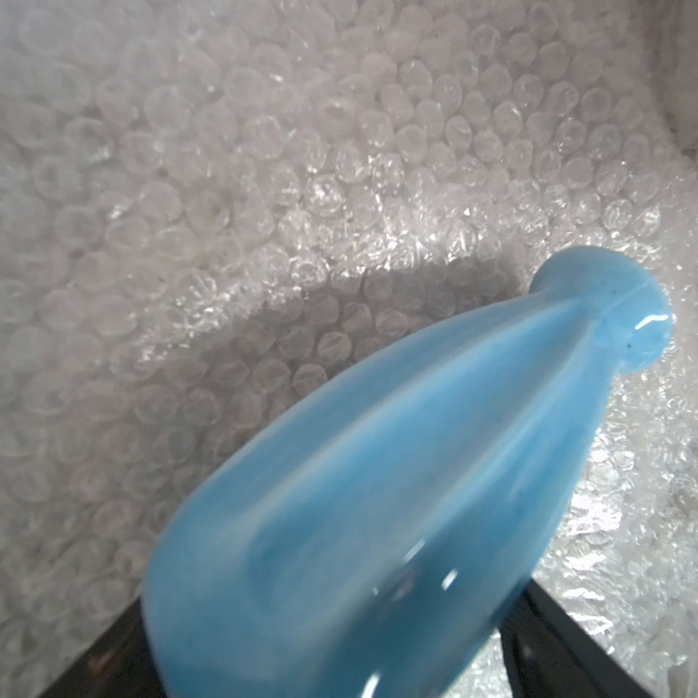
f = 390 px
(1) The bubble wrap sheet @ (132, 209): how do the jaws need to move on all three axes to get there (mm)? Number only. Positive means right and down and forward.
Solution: (-51, -75, 36)
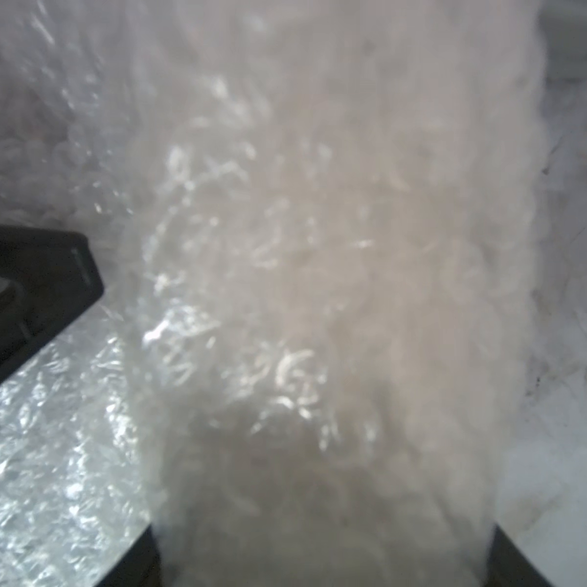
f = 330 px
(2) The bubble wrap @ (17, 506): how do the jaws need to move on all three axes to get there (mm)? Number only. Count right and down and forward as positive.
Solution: (-102, 20, 4)
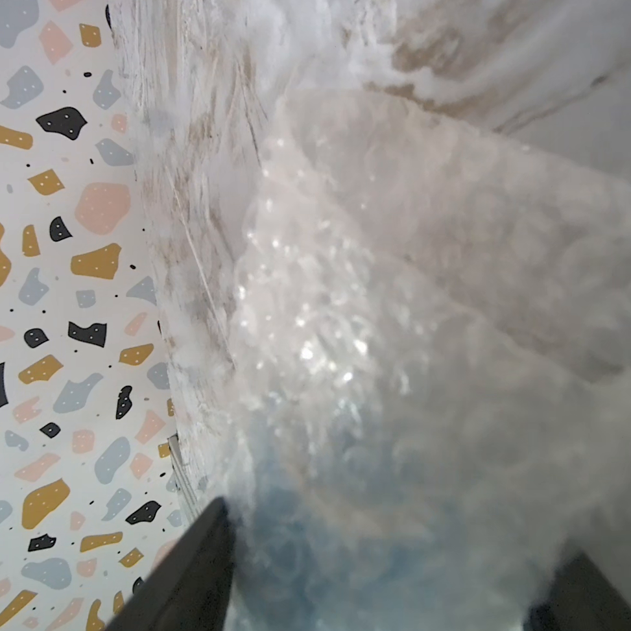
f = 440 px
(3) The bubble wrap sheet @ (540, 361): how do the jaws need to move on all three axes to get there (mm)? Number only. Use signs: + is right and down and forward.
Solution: (34, -31, 11)
